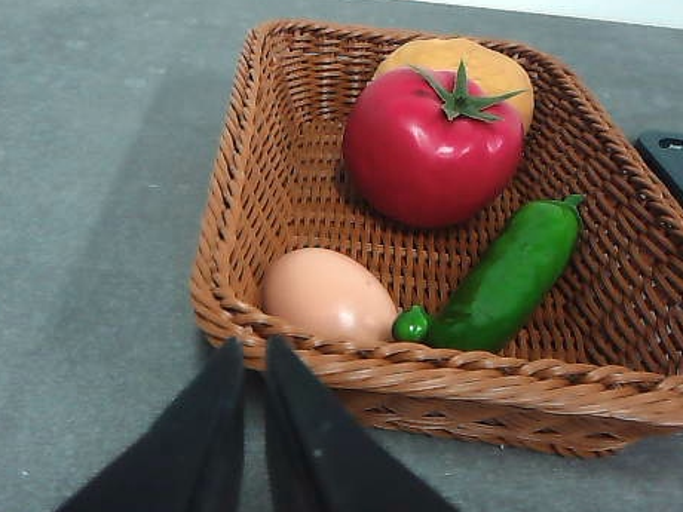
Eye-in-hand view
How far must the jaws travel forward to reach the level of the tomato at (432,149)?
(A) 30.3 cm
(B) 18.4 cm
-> B
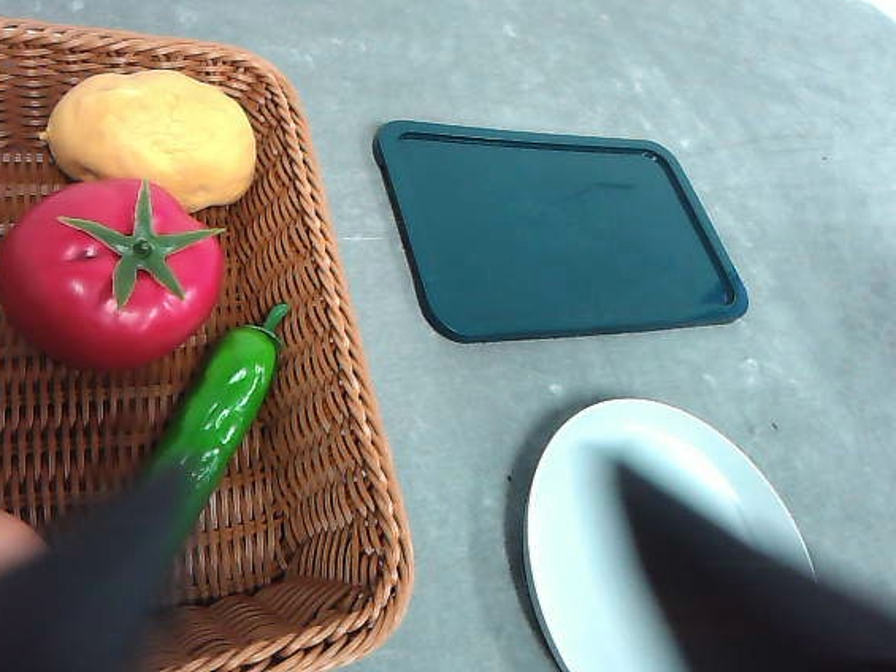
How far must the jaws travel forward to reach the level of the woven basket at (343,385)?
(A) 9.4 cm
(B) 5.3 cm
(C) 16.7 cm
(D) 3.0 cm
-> C
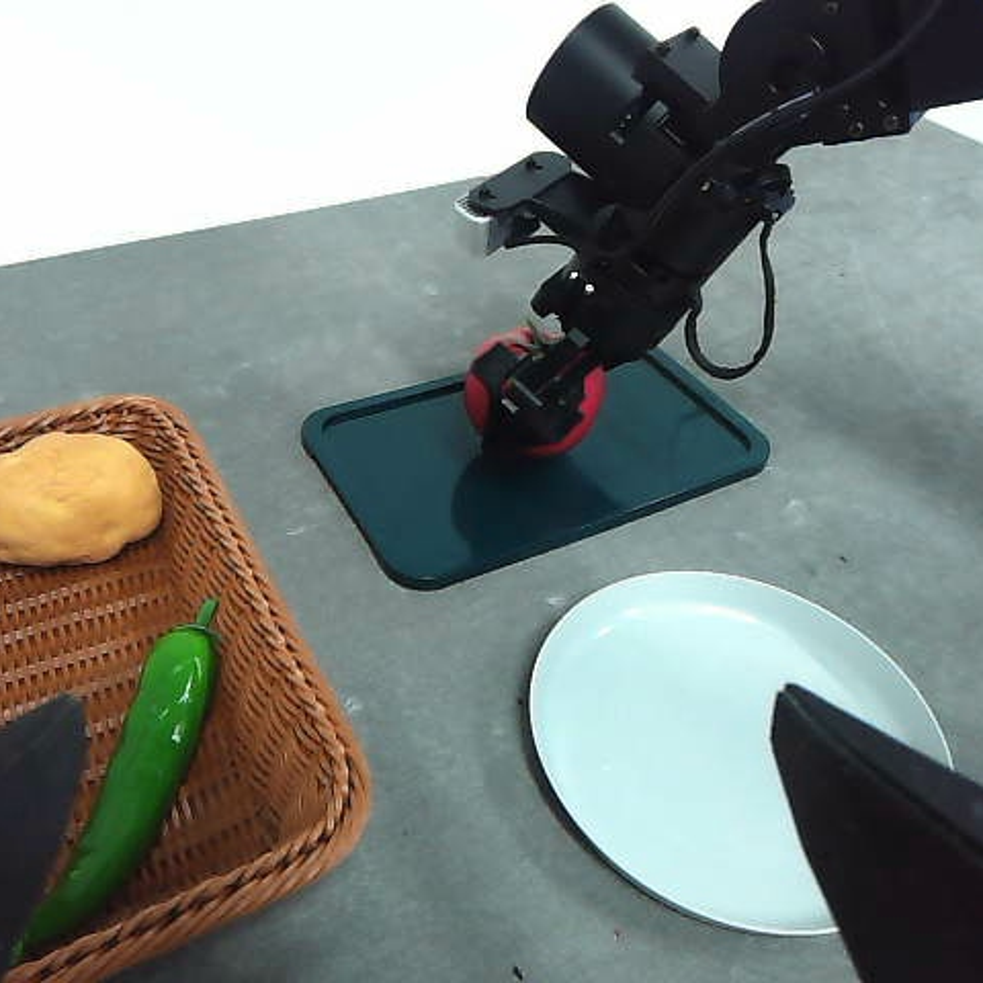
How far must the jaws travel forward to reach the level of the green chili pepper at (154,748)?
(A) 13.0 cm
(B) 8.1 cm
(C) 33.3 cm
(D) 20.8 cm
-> D
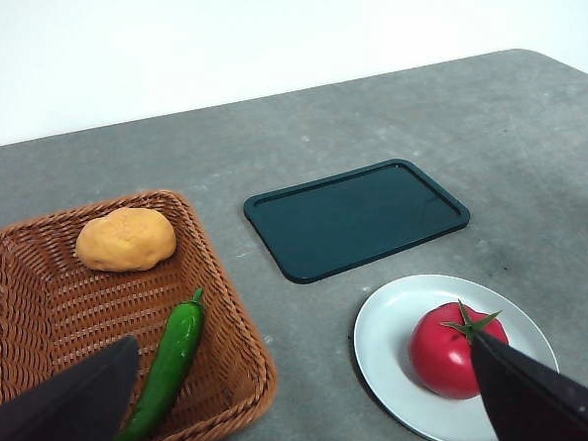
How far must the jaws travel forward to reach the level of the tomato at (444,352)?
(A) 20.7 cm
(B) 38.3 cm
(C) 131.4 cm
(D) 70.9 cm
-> A
